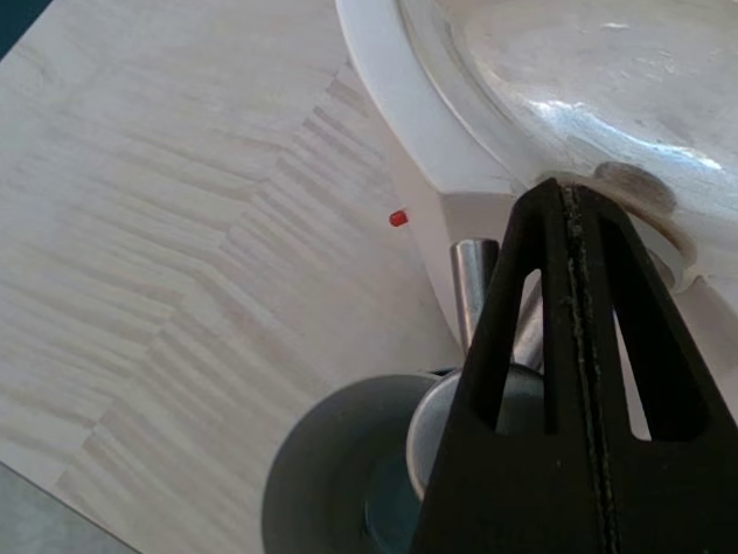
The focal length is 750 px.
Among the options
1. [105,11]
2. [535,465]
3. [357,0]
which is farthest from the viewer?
[105,11]

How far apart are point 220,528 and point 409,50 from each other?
0.942 ft

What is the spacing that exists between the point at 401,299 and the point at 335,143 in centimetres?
9.8

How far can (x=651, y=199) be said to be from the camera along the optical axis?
5.06 inches

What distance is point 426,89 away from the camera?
0.485 ft

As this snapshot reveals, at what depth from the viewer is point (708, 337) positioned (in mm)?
135

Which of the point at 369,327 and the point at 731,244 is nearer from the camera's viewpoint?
the point at 731,244

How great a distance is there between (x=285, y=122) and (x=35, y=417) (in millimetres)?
200

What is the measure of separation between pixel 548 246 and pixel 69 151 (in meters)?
0.412

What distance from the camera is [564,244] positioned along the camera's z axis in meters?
0.108

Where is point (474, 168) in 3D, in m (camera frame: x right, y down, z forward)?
(0.020, -0.021, 0.142)

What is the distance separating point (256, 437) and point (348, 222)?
11.6 centimetres

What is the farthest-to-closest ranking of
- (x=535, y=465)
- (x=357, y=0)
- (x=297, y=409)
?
(x=297, y=409) > (x=357, y=0) > (x=535, y=465)

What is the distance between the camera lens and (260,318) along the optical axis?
0.400m

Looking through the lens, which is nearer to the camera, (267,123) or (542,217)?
(542,217)

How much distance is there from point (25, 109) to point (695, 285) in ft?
1.480

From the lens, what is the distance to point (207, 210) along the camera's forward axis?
1.400 feet

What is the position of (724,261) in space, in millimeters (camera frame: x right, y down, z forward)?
(64, -3, 128)

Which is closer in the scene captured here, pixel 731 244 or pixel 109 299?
pixel 731 244

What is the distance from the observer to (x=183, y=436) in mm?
394

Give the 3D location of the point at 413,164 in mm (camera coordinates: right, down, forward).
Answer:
(9, -22, 149)

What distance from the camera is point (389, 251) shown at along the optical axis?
39.1 centimetres

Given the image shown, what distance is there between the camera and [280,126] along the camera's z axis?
1.410 feet
